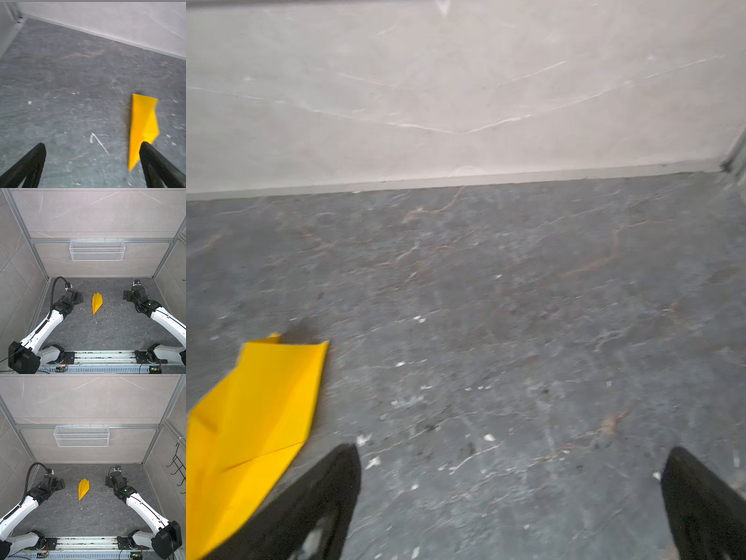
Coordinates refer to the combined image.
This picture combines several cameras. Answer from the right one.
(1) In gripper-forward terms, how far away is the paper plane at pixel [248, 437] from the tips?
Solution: Roughly 14.8 cm.
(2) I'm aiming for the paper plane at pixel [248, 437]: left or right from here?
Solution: Left.
